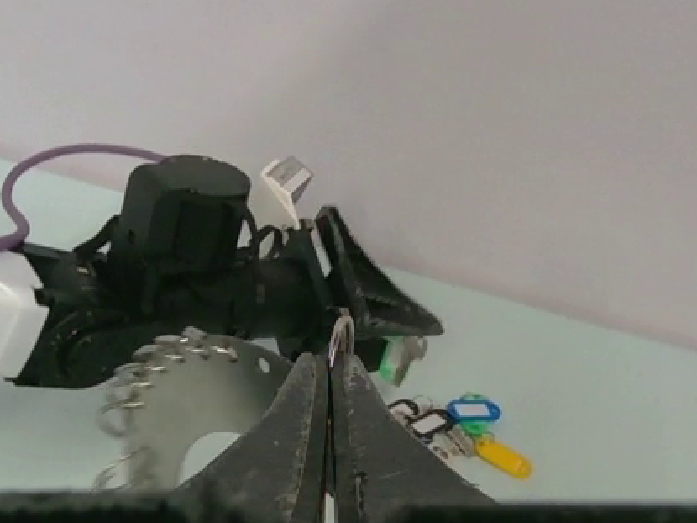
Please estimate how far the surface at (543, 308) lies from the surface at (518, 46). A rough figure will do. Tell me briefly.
About 0.27 meters apart.

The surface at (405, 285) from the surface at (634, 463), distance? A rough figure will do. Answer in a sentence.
It comes to 0.28 meters.

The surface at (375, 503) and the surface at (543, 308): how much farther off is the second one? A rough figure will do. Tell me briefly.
By about 0.68 meters.

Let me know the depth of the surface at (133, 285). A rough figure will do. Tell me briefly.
About 0.42 meters.

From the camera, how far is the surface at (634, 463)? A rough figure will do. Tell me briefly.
0.59 meters or so.

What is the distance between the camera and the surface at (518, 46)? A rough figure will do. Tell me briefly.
Maybe 0.63 meters.

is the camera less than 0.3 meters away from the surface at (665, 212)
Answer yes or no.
No

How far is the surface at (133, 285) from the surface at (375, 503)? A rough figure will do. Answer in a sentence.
They're about 0.37 meters apart.

